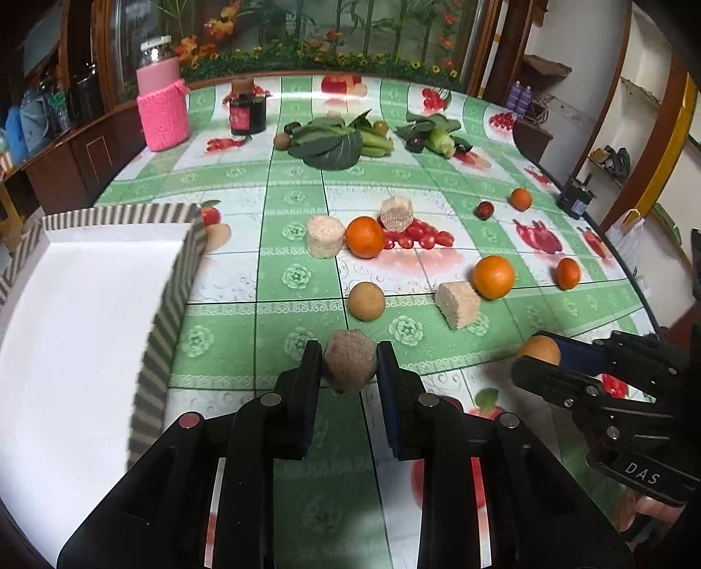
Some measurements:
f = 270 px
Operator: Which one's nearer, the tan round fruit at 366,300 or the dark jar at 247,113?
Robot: the tan round fruit
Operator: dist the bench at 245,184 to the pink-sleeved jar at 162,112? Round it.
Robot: 0.21 meters
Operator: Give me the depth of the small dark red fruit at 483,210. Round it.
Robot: 0.26 meters
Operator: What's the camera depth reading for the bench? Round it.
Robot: 0.26 meters
